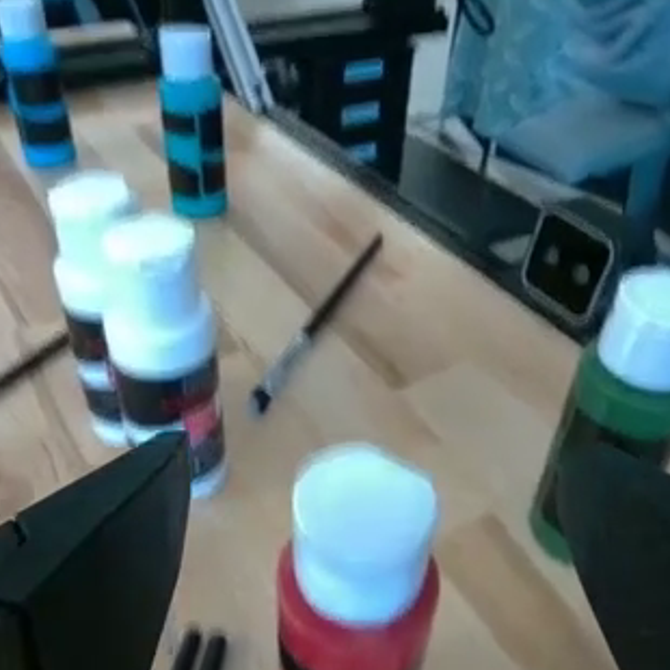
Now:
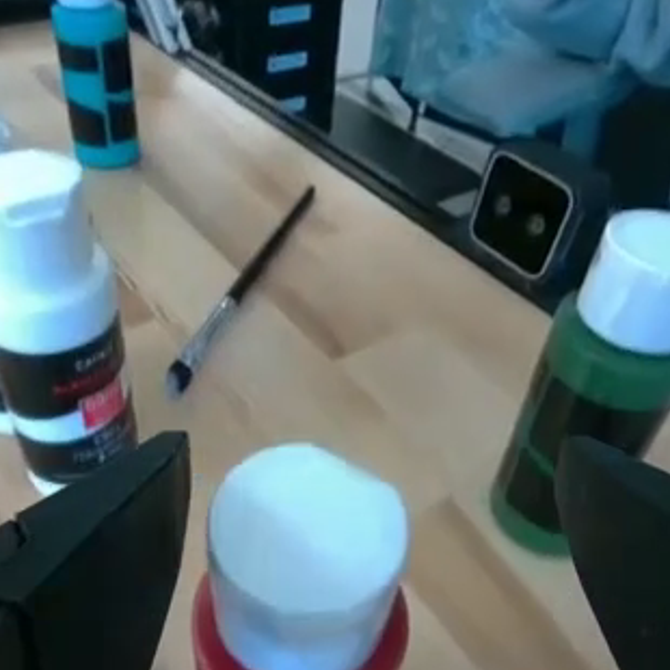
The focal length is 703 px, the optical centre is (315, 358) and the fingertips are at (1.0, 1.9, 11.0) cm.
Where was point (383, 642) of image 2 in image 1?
[421, 598]
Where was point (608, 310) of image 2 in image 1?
[620, 354]
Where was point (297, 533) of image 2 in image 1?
[357, 512]
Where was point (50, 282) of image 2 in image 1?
[168, 321]
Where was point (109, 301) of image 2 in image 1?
[210, 336]
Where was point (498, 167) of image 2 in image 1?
[547, 223]
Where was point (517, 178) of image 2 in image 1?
[564, 233]
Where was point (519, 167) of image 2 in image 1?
[566, 224]
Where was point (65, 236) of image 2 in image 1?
[182, 285]
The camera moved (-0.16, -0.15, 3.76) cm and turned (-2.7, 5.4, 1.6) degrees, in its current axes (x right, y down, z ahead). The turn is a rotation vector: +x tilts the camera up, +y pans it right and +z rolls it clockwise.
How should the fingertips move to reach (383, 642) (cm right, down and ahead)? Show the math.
Match in image 1: (421, 598)
Lens distortion: small
With the camera's turn undone = (421, 598) rotated by (2.7, -5.4, -1.6) degrees = (359, 557)
Disparity in y = 557 - 642 = -85 px
Pixels from centre = 557 - 358 = 199 px
Depth = (focal length × move down - pixels from centre × move ahead) / disparity = (703 × (-0.15) - 199 × 3.76) / (-85) = (-105.45 - 748.24) / (-85) = -853.69 / (-85) = 10.0 cm
Right of the camera = (x - centre x) × depth / focal length = (383 - 315) × 10.0 / 703 = 1.0 cm
Down from the camera = (y - centre y) × depth / focal length = (642 - 358) × 10.0 / 703 = 4.0 cm
From the fingertips = (right, down, depth) - fingertips = (1.0, 4.0, 10.0) - (1.0, 1.9, 11.0) = (0.0, 2.1, -1.0) cm
Is that point where the fingertips would close? maybe
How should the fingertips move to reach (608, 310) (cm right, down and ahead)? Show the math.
Match in image 1: (620, 354)
Lens distortion: small
With the camera's turn undone = (620, 354) rotated by (2.7, -5.4, -1.6) degrees = (544, 314)
Disparity in x = 544 - 608 = -64 px
Pixels from centre = 544 - 315 = 229 px
Depth = (focal length × move right - pixels from centre × move ahead) / disparity = (703 × (-0.16) - 229 × 3.76) / (-64) = (-112.48 - 861.04) / (-64) = -973.52 / (-64) = 15.2 cm
Right of the camera = (x - centre x) × depth / focal length = (608 - 315) × 15.2 / 703 = 6.3 cm
Down from the camera = (y - centre y) × depth / focal length = (310 - 358) × 15.2 / 703 = -1.0 cm
From the fingertips = (right, down, depth) - fingertips = (6.3, -1.0, 15.2) - (1.0, 1.9, 11.0) = (5.3, -2.9, 4.2) cm
Is that point where the fingertips would close? no
